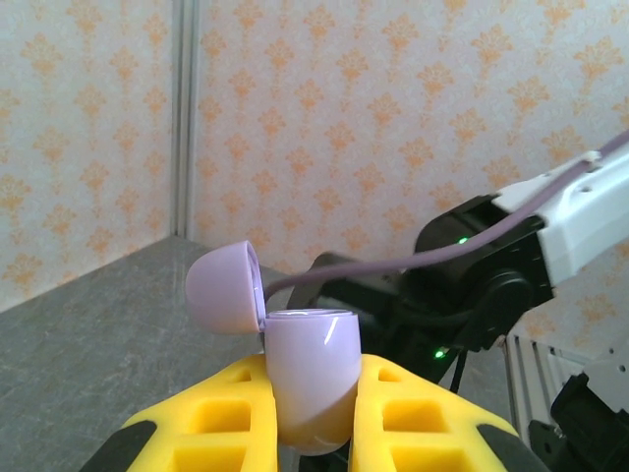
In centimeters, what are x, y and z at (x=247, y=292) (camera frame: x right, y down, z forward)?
(-1.2, 1.1, 7.6)

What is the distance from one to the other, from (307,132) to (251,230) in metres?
0.251

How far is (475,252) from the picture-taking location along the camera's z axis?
235 mm

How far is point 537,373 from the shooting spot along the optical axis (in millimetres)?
613

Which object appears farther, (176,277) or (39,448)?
(176,277)

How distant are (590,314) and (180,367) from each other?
2.163 ft

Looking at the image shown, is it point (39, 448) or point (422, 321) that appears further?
point (39, 448)

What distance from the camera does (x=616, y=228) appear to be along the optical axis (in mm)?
245

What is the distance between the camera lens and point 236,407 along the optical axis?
0.070 meters

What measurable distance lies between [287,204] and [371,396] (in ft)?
2.409

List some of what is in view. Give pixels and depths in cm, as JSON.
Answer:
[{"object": "open lilac case", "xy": [310, 369], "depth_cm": 7.3}]

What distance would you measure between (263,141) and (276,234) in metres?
0.195

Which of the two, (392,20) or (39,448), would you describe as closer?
(39,448)

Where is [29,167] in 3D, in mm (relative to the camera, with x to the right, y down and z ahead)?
(-412, -102, 564)

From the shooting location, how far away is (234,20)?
0.716 m

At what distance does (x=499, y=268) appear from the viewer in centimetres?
23.2

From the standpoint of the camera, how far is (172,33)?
73.5 cm

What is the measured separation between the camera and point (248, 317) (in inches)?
3.03
